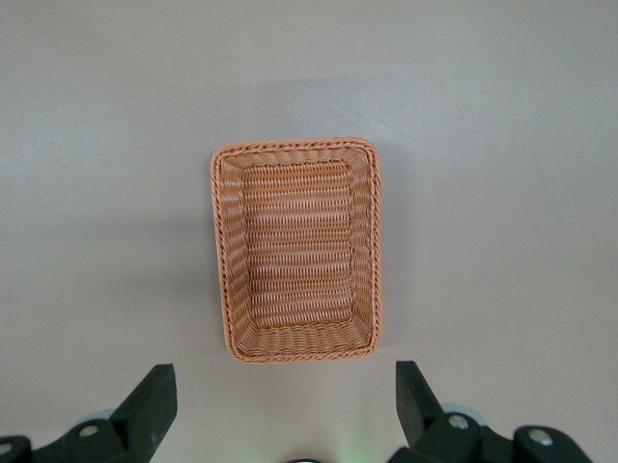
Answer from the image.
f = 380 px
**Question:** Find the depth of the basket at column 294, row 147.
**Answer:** ~541 millimetres

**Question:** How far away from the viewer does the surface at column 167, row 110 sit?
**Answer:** ~583 millimetres

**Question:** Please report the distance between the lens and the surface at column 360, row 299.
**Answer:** ~621 millimetres

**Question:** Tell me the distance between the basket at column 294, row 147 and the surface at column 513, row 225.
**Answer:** ~379 millimetres

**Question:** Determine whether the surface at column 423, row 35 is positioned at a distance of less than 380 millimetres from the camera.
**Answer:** Nope

